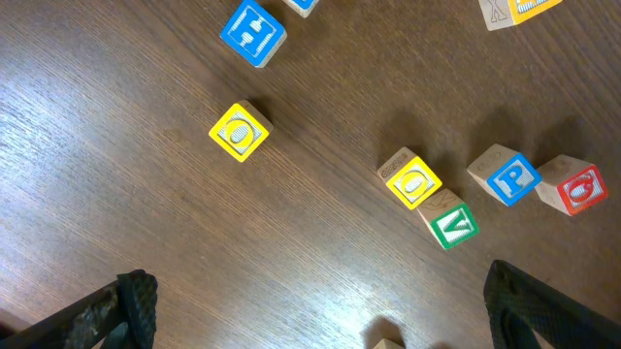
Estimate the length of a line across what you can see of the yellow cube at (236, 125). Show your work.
Actual size: about 3.1 cm
Edge pixels: (224, 114), (258, 146)
Apparent size = sqrt((258 - 224)^2 + (146 - 114)^2) = 47 px
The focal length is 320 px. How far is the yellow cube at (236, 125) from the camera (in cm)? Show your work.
Distance from the camera = focal length * actual size / apparent size = 320 * 3.1 / 47 = 21.1 cm
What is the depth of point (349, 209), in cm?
26.4
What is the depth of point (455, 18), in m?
0.22
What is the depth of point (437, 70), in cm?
23.0
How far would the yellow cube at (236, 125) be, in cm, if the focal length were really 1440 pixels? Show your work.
Distance from the camera = focal length * actual size / apparent size = 1440 * 3.1 / 47 = 95.0 cm
